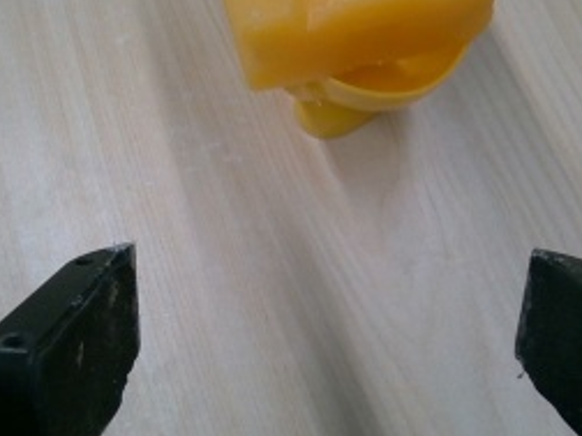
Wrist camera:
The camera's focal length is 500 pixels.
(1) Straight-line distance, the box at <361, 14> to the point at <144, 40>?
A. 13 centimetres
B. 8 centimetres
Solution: A
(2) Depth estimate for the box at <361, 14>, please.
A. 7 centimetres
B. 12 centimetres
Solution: B
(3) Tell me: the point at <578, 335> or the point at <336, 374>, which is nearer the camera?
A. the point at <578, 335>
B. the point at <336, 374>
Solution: A
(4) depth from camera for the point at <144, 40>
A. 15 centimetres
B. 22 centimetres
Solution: B
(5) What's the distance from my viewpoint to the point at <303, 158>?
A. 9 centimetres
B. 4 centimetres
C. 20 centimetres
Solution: C
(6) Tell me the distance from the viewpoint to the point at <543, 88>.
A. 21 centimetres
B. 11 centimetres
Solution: A
